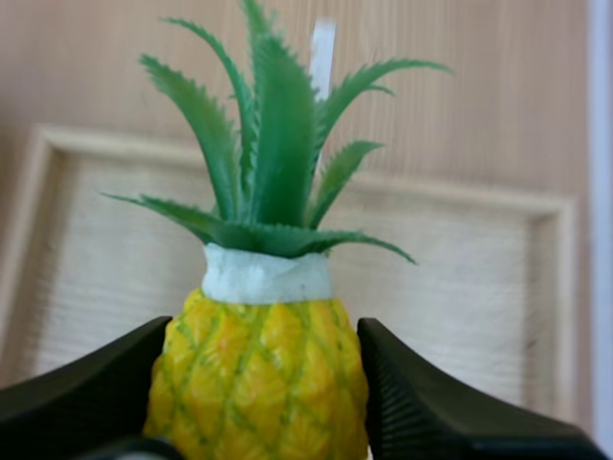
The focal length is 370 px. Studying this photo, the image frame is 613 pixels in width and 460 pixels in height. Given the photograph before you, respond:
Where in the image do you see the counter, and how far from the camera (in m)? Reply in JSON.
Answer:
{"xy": [479, 97], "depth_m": 0.263}

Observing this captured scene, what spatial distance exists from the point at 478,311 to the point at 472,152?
0.107 m

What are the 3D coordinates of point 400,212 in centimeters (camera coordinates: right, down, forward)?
(5.9, -1.3, 24.2)

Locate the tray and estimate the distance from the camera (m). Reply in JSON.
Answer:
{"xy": [565, 287], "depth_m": 0.235}

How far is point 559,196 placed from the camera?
0.249m

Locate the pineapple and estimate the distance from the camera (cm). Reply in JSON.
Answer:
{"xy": [258, 383], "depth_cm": 8.0}

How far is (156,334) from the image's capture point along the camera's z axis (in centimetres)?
10.5

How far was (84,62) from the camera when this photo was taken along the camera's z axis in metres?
0.258

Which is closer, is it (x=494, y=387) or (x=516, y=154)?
(x=494, y=387)

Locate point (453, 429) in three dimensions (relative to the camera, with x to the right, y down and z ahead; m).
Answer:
(0.022, 0.030, 0.056)

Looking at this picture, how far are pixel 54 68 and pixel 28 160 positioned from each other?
0.227 ft

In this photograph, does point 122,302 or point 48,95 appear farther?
point 48,95

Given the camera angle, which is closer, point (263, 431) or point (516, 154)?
point (263, 431)

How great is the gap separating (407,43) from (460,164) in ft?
0.324

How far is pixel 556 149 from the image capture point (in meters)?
0.257

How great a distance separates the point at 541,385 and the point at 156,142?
0.274 meters

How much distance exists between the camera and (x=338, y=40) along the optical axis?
269 millimetres

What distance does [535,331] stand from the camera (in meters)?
0.212

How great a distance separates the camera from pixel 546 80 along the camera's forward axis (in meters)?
0.269

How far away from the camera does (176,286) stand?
0.219 m
